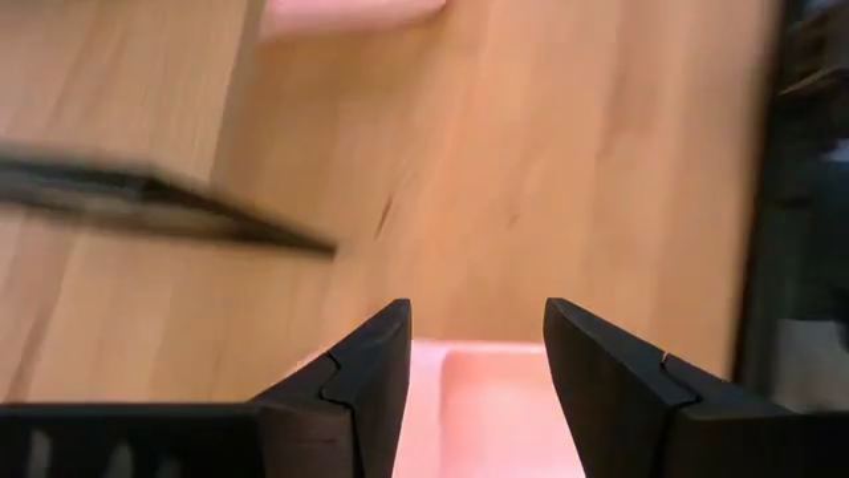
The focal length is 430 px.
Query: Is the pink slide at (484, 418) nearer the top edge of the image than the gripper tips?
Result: no
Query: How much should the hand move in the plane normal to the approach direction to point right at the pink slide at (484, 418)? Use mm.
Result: 25 mm to the right, 141 mm down
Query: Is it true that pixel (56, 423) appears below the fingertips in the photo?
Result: yes
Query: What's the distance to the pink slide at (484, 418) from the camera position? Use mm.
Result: approx. 271 mm
